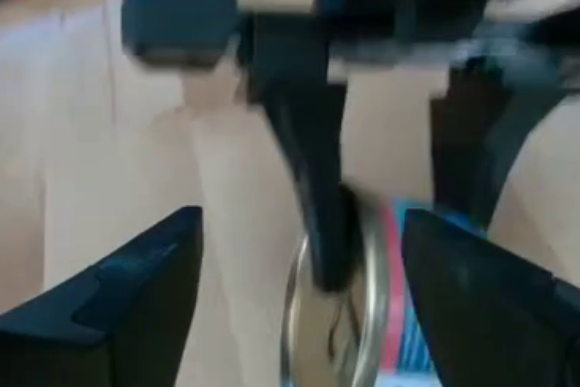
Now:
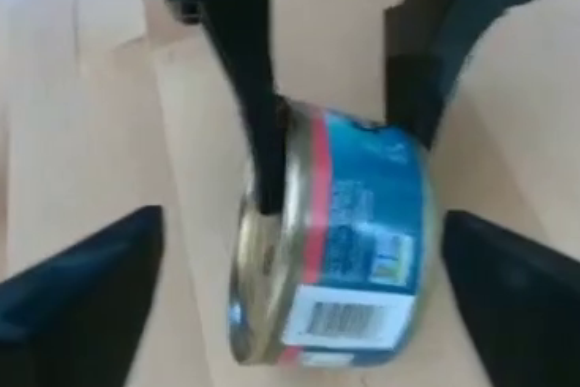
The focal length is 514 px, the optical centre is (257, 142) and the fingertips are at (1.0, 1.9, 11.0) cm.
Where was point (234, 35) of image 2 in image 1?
[307, 128]
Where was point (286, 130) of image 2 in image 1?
[358, 213]
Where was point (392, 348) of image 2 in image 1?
out of view
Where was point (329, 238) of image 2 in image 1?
[405, 325]
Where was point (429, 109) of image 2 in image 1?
[484, 196]
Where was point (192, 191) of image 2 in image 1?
[234, 263]
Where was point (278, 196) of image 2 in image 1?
[345, 274]
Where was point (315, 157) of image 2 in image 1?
[388, 242]
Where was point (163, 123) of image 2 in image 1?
[203, 194]
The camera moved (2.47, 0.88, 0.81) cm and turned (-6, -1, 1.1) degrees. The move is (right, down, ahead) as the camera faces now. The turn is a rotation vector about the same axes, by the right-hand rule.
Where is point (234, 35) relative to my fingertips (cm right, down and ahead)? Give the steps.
Match in image 1: (307, 128)
Lens distortion: small
Corrected for the turn = (307, 128) rotated by (6, 1, -1.1) degrees = (316, 73)
Parallax in x = 316 - 234 = 82 px
Pixels from centre = 316 - 257 = 59 px
Depth = (focal length × move right - pixels from centre × move ahead) / parallax = (514 × 2.47 - 59 × 0.81) / 82 = (1269.58 - 47.79) / 82 = 1221.79 / 82 = 14.9 cm
Right of the camera = (x - centre x) × depth / focal length = (234 - 257) × 14.9 / 514 = -0.7 cm
Down from the camera = (y - centre y) × depth / focal length = (35 - 142) × 14.9 / 514 = -3.1 cm
From the fingertips = (right, down, depth) - fingertips = (-0.7, -3.1, 14.9) - (1.0, 1.9, 11.0) = (-1.7, -5.0, 3.9) cm
Would closing now pinch that exact spot? no
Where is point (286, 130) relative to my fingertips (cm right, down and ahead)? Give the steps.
Match in image 1: (358, 213)
Lens distortion: small
Corrected for the turn = (358, 213) rotated by (6, 1, -1.1) degrees = (367, 157)
Parallax in x = 367 - 286 = 81 px
Pixels from centre = 367 - 257 = 110 px
Depth = (focal length × move right - pixels from centre × move ahead) / parallax = (514 × 2.47 - 110 × 0.81) / 81 = (1269.58 - 89.1) / 81 = 1180.48 / 81 = 14.6 cm
Right of the camera = (x - centre x) × depth / focal length = (286 - 257) × 14.6 / 514 = 0.8 cm
Down from the camera = (y - centre y) × depth / focal length = (130 - 142) × 14.6 / 514 = -0.3 cm
From the fingertips = (right, down, depth) - fingertips = (0.8, -0.3, 14.6) - (1.0, 1.9, 11.0) = (-0.2, -2.2, 3.6) cm
Would closing now pinch that exact spot? no
